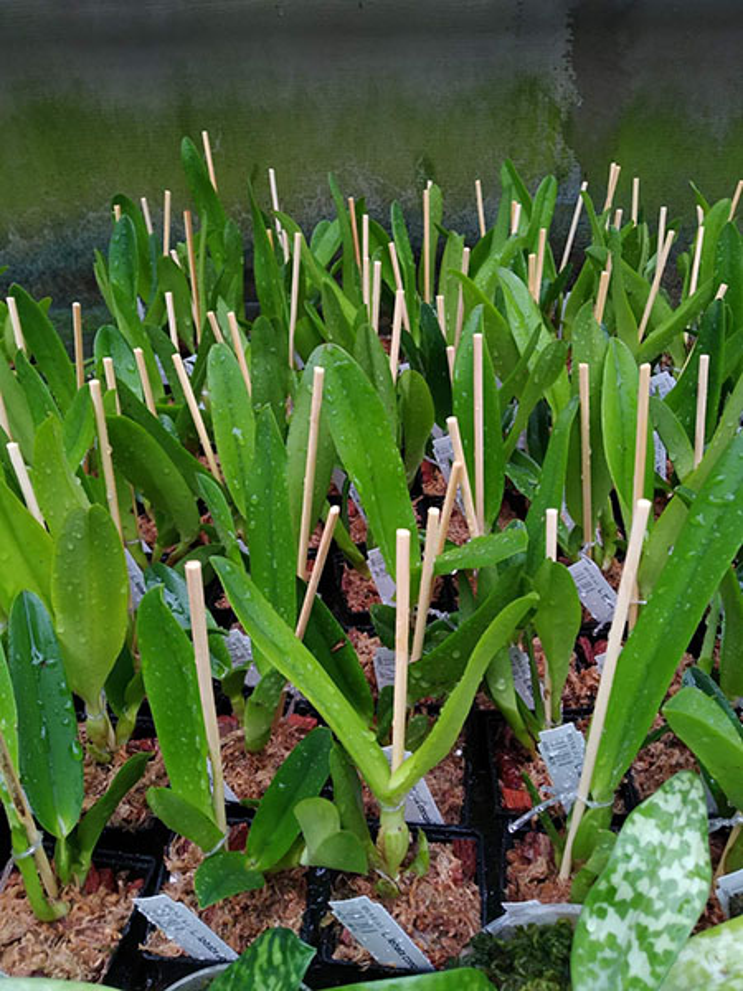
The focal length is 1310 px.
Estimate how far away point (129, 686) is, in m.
0.73
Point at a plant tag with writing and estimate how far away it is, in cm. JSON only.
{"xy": [380, 934], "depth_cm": 61.4}
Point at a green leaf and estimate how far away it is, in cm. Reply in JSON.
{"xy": [45, 719], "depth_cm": 64.0}
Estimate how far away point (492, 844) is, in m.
0.70
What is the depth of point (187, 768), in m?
0.62
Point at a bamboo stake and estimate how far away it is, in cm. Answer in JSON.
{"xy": [606, 674], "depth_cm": 58.2}
